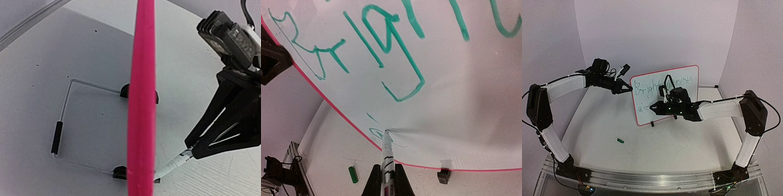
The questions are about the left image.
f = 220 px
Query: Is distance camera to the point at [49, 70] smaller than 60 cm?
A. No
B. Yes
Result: B.
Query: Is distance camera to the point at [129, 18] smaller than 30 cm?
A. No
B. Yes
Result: A.
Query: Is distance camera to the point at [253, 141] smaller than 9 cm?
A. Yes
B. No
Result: B.
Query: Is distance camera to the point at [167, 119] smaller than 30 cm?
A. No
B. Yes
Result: A.
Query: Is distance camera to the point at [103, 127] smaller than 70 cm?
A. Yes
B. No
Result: A.
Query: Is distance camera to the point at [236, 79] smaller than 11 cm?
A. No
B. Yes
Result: A.
